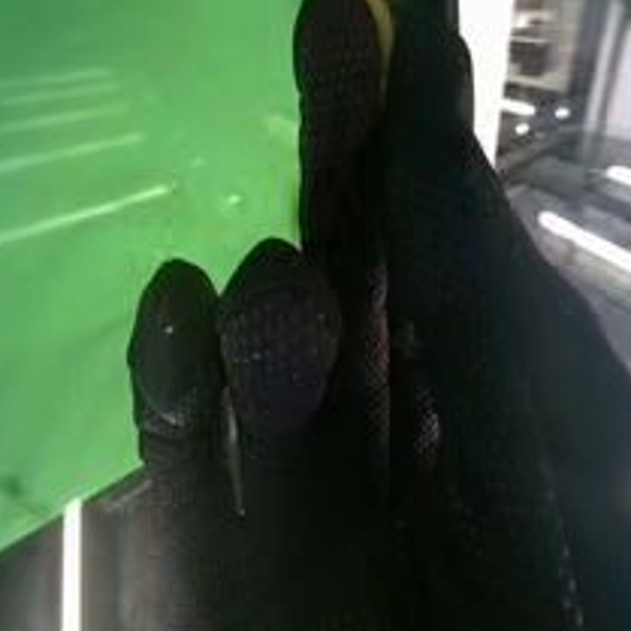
| lens-to-spot at (x=101, y=481) distance (inches) | 50.3 |
| the spot at (x=64, y=113) z distance from camera (inches) | 34.5 |
| sensor-to-spot at (x=246, y=179) distance (inches) | 47.5 |
| direct distance the spot at (x=224, y=243)–the spot at (x=246, y=179) (inches) | 6.0 |
